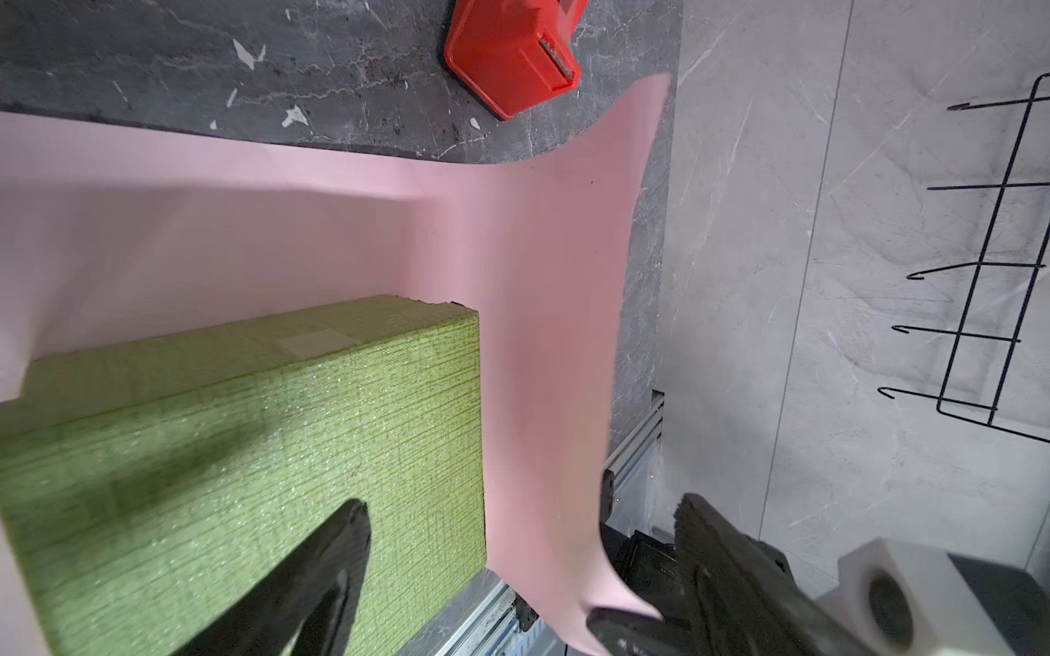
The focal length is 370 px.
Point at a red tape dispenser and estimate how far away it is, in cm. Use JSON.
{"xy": [508, 53], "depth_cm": 19.5}
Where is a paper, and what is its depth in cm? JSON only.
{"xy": [162, 233], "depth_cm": 13.6}
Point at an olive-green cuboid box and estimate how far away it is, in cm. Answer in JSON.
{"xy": [184, 449], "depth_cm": 9.1}
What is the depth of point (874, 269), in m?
0.467
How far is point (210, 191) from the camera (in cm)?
14.5
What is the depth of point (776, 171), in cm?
51.0
